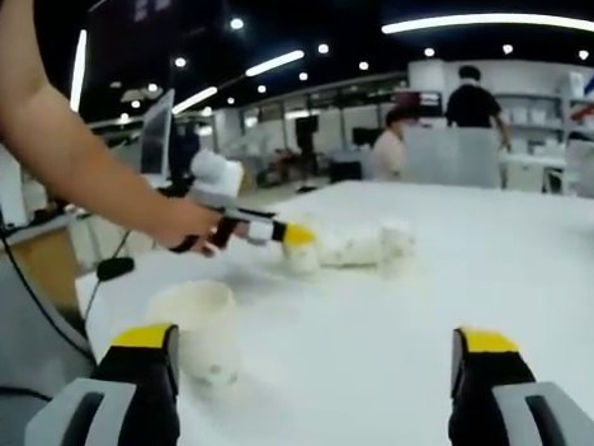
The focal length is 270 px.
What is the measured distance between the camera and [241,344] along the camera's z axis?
0.285 metres

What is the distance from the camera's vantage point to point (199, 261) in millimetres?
535

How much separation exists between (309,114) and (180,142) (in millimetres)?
2690

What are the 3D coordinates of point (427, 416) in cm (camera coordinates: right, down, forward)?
(10.3, 16.0, 15.9)

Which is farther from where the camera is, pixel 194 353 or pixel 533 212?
pixel 533 212

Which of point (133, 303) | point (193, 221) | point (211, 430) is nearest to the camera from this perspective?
point (211, 430)

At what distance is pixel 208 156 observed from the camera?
330 mm

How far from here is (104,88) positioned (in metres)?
3.712

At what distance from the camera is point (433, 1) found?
2.265 metres

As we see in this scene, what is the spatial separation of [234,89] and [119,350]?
18.816ft

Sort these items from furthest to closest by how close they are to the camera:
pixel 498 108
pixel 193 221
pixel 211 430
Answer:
pixel 498 108 > pixel 193 221 > pixel 211 430

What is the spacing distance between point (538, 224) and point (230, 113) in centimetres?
535.5

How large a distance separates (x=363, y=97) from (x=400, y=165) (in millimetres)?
3330

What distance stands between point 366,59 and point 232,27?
10.259 feet

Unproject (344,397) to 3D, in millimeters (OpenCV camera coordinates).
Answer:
(40, 155, 200)

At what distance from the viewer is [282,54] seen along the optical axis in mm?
4300

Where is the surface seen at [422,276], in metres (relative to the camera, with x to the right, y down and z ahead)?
(0.192, 0.085, 0.381)

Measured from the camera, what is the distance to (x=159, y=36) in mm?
527

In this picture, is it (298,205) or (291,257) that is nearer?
(291,257)

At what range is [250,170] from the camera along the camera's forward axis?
204.95 inches

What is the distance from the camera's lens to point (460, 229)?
54.0 cm

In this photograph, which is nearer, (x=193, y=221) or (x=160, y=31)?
(x=193, y=221)

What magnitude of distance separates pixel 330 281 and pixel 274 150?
4.987 metres
